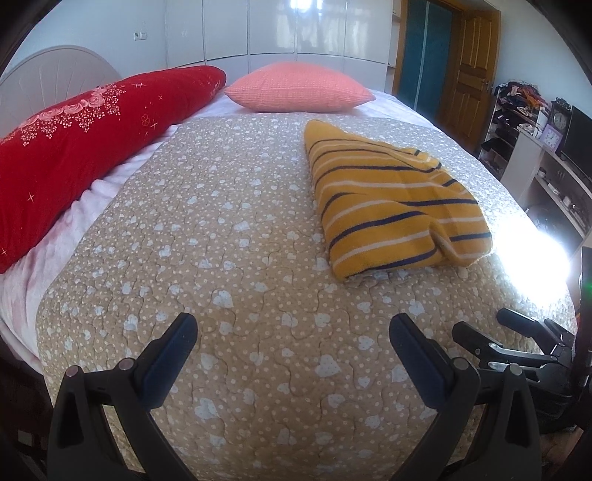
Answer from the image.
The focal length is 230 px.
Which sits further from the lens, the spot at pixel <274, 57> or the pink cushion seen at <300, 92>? The spot at pixel <274, 57> is further.
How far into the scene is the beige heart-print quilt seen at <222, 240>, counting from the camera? The beige heart-print quilt seen at <222, 240> sits about 0.237 m away.
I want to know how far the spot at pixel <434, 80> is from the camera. I'd estimate 2.015 m.
